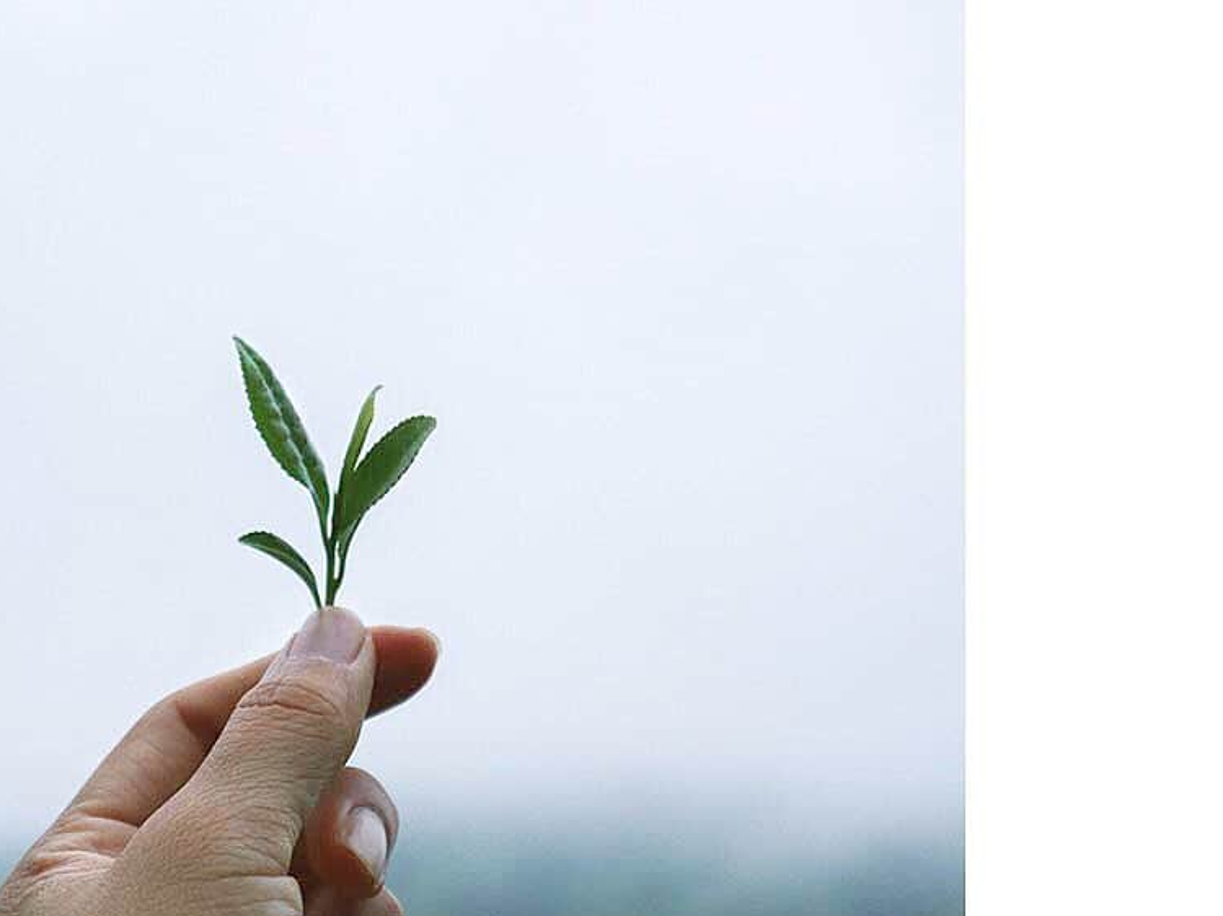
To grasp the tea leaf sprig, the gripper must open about 0.05 m.
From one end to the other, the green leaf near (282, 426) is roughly 0.04 m.
